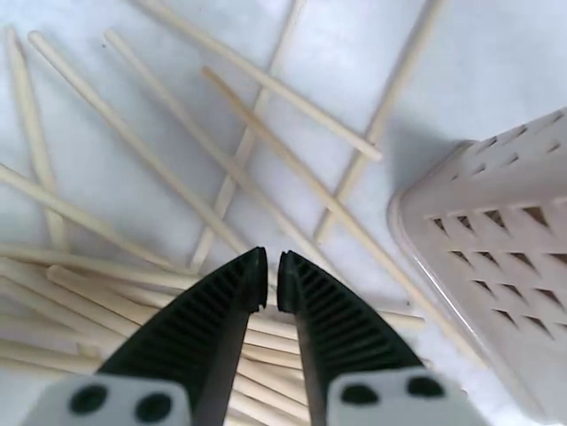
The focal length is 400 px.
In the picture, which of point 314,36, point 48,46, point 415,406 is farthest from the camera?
point 314,36

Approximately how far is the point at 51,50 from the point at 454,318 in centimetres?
21.5

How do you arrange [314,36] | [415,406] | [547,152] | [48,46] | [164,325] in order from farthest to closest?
[314,36] > [48,46] > [547,152] > [164,325] > [415,406]

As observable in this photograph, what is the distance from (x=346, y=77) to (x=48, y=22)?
0.437 feet

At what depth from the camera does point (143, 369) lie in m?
0.08

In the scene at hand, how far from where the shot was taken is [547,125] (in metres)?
0.15

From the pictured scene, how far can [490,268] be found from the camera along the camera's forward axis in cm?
15.3

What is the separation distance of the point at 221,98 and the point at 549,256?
141 millimetres

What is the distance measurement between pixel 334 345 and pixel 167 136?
0.395ft

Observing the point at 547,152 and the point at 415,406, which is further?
the point at 547,152

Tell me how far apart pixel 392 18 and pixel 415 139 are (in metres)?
0.07

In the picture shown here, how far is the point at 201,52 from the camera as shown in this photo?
0.593 ft

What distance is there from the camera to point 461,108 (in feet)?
0.71

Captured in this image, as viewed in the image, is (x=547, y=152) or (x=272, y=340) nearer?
(x=547, y=152)

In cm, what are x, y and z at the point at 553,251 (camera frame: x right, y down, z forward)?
(7.9, 1.2, 12.1)

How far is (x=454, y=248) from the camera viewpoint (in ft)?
0.54

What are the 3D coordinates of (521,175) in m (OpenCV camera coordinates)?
(0.073, -0.012, 0.127)

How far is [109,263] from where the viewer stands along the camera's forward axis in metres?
0.16

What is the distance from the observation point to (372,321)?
99 millimetres

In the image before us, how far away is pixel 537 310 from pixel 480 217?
41mm

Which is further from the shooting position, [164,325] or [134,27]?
[134,27]

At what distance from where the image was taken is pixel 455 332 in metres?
0.20

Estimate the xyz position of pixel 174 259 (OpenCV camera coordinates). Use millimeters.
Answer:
(-49, 19, 167)
